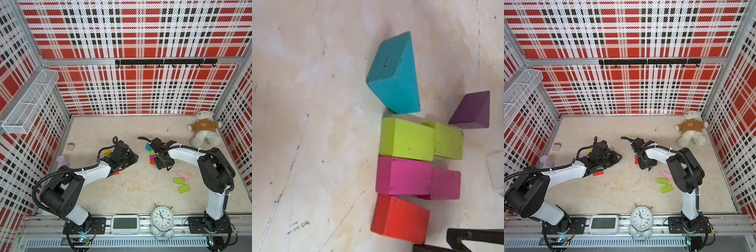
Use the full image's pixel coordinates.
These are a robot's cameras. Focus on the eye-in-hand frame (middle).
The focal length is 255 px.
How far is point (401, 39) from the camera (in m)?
0.19
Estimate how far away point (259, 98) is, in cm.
14.5
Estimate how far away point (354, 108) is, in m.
0.19
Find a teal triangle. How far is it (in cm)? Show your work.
Position in the image: (395, 73)
Edge pixels: (366, 78), (415, 71)
Span in pixels = sqrt((415 - 366)^2 + (78 - 71)^2) = 49 px
Actual span ≈ 3.8 cm
Distance from the camera = focal length * actual span / span in pixels = 255 * 3.8 / 49 = 19.8 cm
